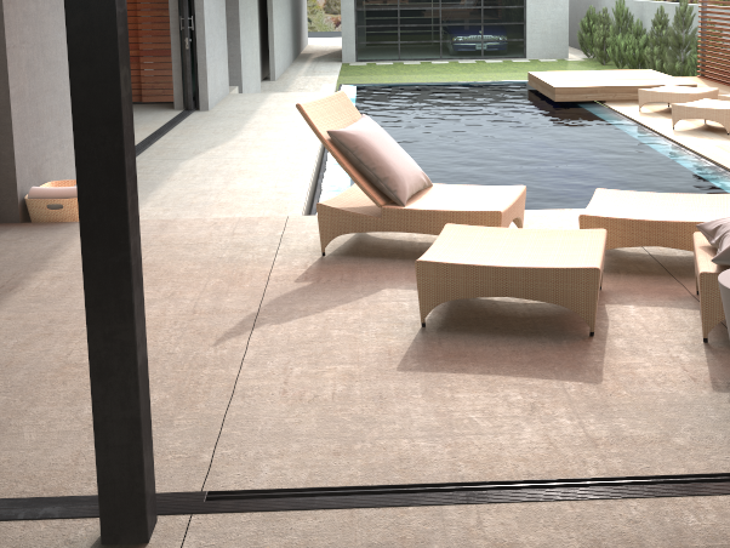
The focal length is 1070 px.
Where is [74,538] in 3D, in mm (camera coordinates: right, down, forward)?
(-767, 695, 2971)

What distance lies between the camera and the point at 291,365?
4.23m

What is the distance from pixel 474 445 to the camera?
3484 mm

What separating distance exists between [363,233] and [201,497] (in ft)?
10.8

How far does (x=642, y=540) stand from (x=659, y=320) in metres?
1.91

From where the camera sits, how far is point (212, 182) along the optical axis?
31.5 feet

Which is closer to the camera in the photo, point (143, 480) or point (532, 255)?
point (143, 480)

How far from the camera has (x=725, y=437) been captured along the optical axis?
348 centimetres

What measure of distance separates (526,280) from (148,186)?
575 cm

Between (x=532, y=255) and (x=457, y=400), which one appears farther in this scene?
(x=532, y=255)

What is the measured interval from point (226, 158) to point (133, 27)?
9.06 meters

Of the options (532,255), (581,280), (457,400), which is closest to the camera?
(457,400)

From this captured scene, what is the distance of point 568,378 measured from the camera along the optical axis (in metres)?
4.01

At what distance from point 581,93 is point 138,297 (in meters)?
12.6

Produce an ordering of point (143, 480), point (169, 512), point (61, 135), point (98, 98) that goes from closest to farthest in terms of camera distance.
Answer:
point (98, 98) → point (143, 480) → point (169, 512) → point (61, 135)

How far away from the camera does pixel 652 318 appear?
4.65m

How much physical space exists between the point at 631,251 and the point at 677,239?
57 cm

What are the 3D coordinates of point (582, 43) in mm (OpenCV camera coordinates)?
(6333, -6698, 30447)

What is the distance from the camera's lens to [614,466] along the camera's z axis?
331cm

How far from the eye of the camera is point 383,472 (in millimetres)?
3326

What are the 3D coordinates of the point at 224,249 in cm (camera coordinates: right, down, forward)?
(-78, -14, 603)

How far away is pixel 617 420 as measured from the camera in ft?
11.9

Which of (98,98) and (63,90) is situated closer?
(98,98)
